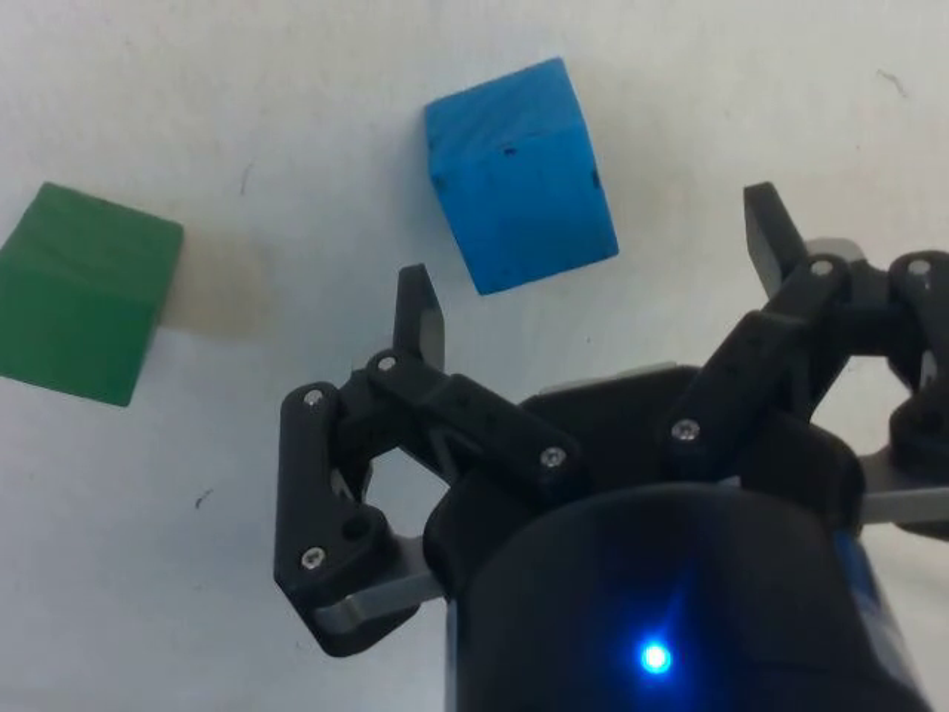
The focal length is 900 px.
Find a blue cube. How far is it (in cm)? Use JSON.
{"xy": [519, 174], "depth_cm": 27.3}
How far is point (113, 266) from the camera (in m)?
0.303
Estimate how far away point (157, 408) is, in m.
0.391
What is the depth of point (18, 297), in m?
0.292
